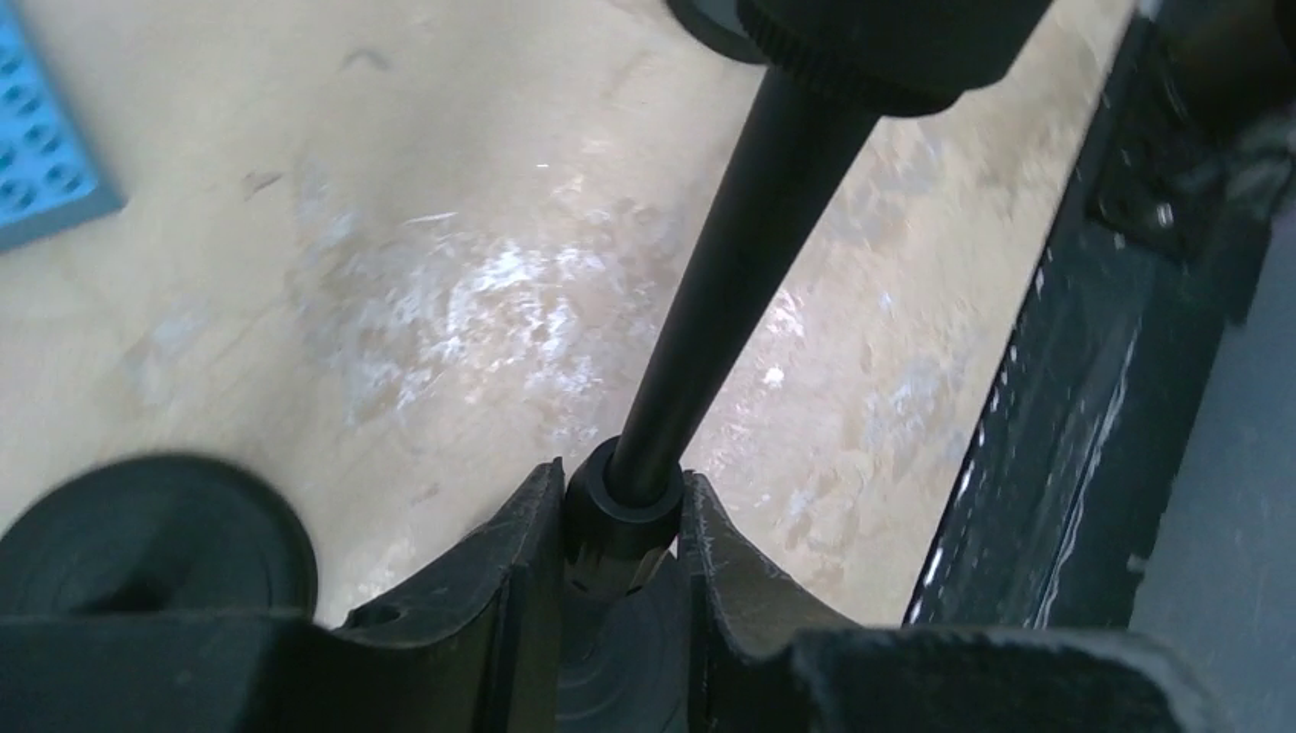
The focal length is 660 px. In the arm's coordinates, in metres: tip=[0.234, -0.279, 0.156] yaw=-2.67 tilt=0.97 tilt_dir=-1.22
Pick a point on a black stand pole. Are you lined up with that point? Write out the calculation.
Black stand pole: pixel (732, 261)
Going straight down, the gripper lands at: (579, 465)
Gap right in the image ≈ 0.003 m
Gap up in the image ≈ 0.029 m
Image right, in the arm's axes = (cos(yaw), sin(yaw)) = (cos(-2.67), sin(-2.67)) = (-0.891, -0.454)
Image up, in the arm's axes = (-sin(yaw), cos(yaw)) = (0.454, -0.891)
Move = gap right × image right + gap up × image up = 0.003 × (-0.891, -0.454) + 0.029 × (0.454, -0.891) = (0.010, -0.027) m
Target = tip + move = (0.234, -0.279) + (0.010, -0.027) = (0.244, -0.306) m
Distance to move = √(0.010² + (-0.027)²) = 0.029 m
Lined up (within 0.02 m)? 0.029 ≥ 0.02, so no
